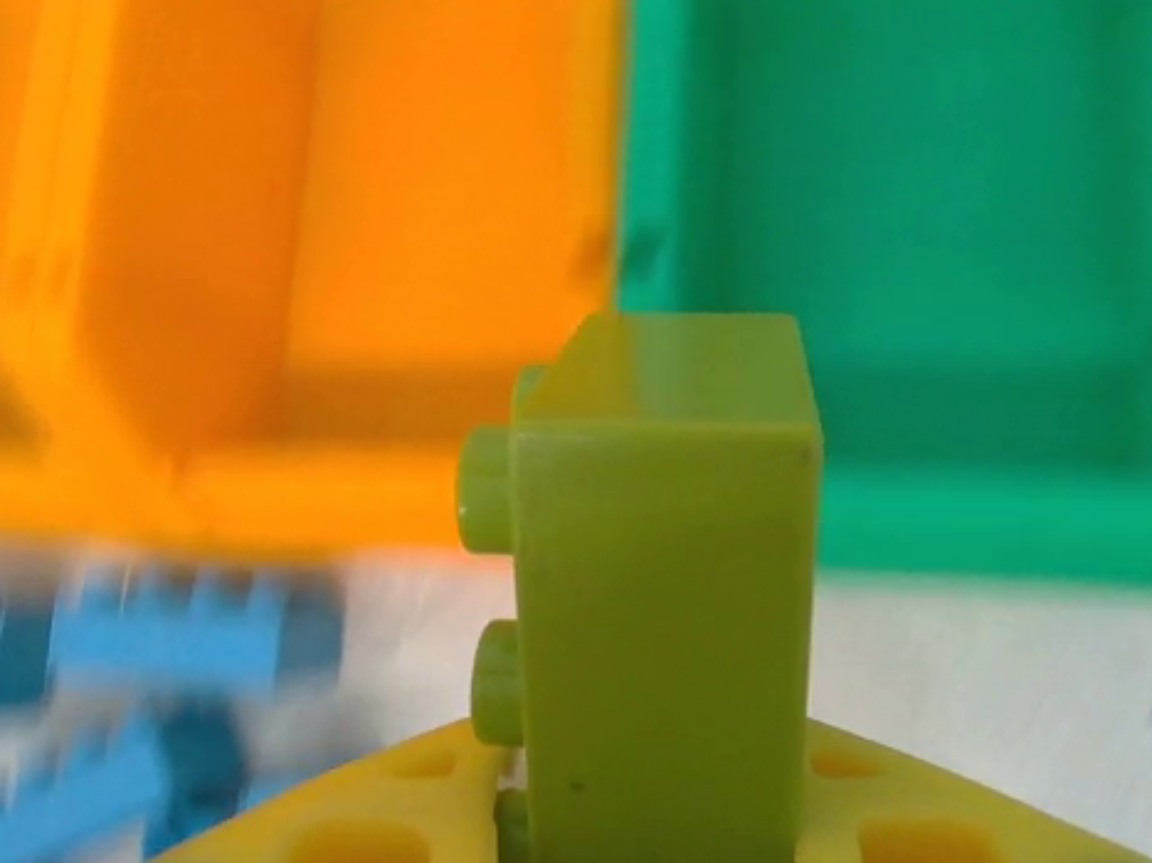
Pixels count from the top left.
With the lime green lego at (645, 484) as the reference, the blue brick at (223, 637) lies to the left in the picture.
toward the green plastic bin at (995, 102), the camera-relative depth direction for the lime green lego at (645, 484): farther
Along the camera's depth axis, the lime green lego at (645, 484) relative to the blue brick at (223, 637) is closer.
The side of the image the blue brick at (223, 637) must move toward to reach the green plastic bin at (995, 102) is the right.
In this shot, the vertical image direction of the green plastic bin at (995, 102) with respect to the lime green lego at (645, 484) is up.
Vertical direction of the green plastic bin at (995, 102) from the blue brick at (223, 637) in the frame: up
